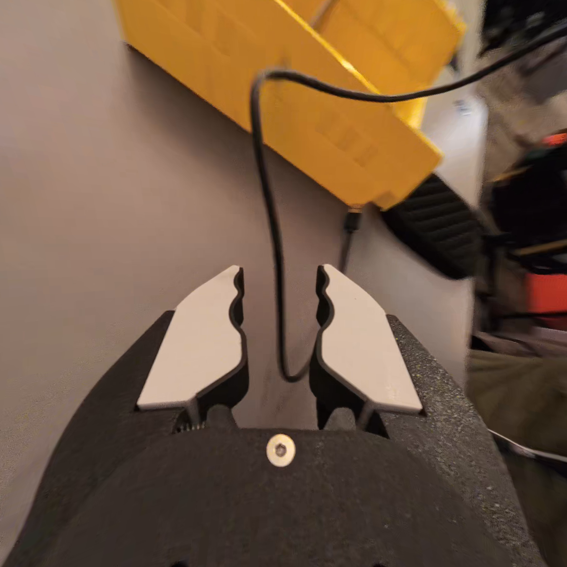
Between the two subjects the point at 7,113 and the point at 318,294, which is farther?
the point at 7,113

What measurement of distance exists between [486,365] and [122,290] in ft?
1.591

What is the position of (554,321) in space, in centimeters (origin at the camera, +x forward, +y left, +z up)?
(161.7, -184.4, -26.0)

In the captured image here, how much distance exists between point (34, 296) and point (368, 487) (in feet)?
0.644

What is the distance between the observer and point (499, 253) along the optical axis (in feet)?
5.680

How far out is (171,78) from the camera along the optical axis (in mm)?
217

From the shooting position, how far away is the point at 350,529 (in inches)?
1.56

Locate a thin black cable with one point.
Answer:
(270, 214)

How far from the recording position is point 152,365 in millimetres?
71

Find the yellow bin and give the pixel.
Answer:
(306,92)

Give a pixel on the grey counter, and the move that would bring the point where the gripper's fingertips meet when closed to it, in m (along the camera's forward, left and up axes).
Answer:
(107, 199), offset (0.029, 0.127, 0.053)

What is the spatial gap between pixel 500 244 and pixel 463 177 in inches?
49.50

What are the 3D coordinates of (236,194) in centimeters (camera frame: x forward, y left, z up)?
(21.7, 4.3, 8.1)

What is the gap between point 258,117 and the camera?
0.423 ft

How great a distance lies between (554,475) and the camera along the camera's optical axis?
25.0 cm

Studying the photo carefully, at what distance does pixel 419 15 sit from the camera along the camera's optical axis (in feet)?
0.847

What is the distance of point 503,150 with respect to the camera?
224.6cm

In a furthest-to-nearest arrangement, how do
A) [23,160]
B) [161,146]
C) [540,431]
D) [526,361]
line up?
[526,361], [540,431], [161,146], [23,160]

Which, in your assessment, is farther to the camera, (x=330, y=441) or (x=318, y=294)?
(x=318, y=294)

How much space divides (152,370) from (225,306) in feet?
0.111
